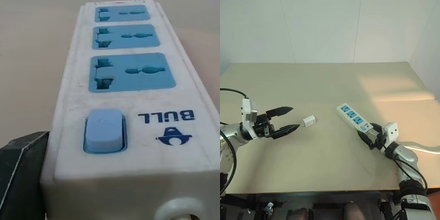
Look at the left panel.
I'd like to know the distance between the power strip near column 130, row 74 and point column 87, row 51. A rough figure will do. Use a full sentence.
The estimated distance from point column 87, row 51 to the power strip near column 130, row 74 is 3 cm.
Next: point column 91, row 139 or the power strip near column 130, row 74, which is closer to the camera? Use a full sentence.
Looking at point column 91, row 139 and the power strip near column 130, row 74, what sits nearer the lens is point column 91, row 139.
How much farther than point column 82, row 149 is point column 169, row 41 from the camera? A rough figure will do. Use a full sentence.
Along the optical axis, point column 169, row 41 is offset behind point column 82, row 149 by 7 cm.
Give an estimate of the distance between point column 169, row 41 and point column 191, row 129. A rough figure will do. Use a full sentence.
Point column 169, row 41 and point column 191, row 129 are 7 cm apart.
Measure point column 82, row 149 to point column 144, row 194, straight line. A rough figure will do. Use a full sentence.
The segment joining point column 82, row 149 and point column 144, row 194 has a length of 2 cm.
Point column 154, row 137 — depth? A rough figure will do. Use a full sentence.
The estimated depth of point column 154, row 137 from the camera is 9 cm.
